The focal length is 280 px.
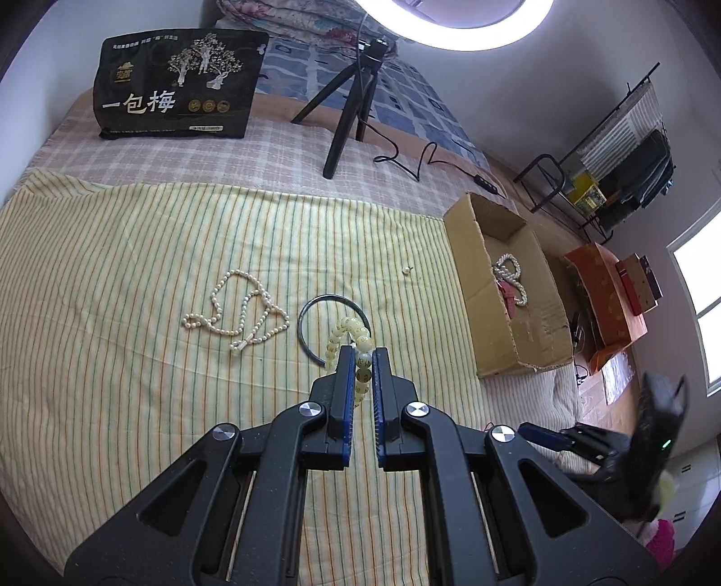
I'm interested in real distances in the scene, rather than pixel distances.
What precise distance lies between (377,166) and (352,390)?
0.390m

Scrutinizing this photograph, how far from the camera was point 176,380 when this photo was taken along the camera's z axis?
16.7 centimetres

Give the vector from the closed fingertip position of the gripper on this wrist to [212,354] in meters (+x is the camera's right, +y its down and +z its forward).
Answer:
(-0.117, 0.021, 0.060)

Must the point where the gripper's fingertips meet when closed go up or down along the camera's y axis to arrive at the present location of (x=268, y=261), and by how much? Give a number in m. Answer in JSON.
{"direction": "up", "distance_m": 0.056}

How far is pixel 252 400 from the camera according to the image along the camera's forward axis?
0.620 feet

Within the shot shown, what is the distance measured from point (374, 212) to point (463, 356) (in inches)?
8.03

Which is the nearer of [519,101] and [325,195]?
[325,195]

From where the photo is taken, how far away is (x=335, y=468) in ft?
0.210

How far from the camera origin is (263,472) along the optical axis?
4.9cm

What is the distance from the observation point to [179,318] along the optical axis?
0.621ft

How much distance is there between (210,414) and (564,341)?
0.451m

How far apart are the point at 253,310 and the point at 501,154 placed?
7.316 ft

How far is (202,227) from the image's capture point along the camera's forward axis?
233 millimetres

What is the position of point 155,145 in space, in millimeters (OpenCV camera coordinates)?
(-263, -176, 248)

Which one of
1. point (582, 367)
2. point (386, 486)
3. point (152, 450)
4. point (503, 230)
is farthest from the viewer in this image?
point (582, 367)

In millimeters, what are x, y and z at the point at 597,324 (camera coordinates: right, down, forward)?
(1457, 251, 1242)

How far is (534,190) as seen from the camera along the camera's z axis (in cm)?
188.8

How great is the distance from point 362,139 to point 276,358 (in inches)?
15.35

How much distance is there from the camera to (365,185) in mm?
368

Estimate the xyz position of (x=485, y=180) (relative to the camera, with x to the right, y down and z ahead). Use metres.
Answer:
(0.288, -0.241, 0.570)

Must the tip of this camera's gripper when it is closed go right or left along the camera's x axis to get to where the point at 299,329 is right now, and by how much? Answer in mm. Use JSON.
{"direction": "left", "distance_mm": 53}

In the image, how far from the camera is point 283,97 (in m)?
0.409

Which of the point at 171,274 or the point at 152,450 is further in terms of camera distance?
the point at 171,274

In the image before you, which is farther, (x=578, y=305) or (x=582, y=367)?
(x=578, y=305)

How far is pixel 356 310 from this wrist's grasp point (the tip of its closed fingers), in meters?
0.138

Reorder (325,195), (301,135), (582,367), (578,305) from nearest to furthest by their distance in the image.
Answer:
1. (325,195)
2. (301,135)
3. (582,367)
4. (578,305)

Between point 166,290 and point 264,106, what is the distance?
354 millimetres
